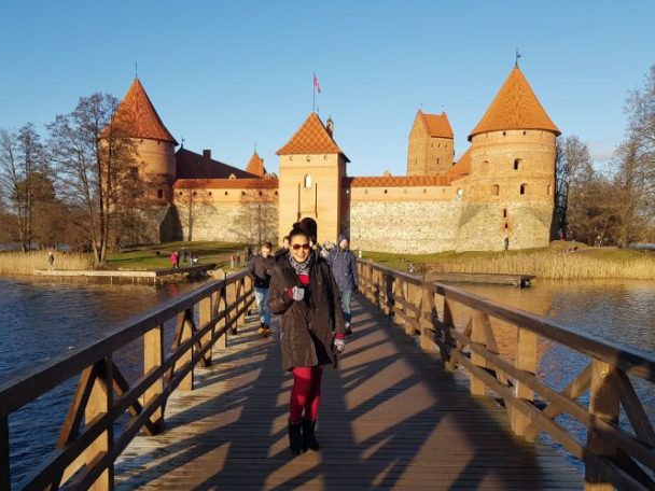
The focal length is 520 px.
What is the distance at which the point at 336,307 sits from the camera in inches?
144

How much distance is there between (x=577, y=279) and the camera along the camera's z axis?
26.2m

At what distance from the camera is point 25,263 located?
27.0 m

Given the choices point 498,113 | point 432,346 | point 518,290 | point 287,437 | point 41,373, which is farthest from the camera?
point 498,113

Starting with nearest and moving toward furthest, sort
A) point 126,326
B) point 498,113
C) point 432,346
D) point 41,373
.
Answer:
point 41,373, point 126,326, point 432,346, point 498,113

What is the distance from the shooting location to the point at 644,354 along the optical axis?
2.22m

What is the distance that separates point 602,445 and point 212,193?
42.1 meters

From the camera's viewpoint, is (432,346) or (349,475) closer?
(349,475)

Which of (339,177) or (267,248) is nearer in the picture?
(267,248)

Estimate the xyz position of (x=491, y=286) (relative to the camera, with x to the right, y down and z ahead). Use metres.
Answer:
(7.97, 2.02, 25.49)

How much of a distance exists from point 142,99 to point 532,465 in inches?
1720

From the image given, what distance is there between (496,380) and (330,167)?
3443 cm

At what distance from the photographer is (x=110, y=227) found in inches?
1209

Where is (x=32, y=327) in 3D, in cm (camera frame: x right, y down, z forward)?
(-855, 239, 1477)

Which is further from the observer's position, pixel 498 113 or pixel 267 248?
pixel 498 113

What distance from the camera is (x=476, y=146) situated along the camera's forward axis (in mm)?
37693

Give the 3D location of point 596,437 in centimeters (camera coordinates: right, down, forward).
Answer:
(130, 93, 256)

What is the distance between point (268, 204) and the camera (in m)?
42.3

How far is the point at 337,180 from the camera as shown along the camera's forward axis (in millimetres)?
38109

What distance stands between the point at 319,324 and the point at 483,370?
1711mm

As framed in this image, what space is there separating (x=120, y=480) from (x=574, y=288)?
23906 millimetres

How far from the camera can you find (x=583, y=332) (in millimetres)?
2817

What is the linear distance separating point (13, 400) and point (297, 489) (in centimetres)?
174
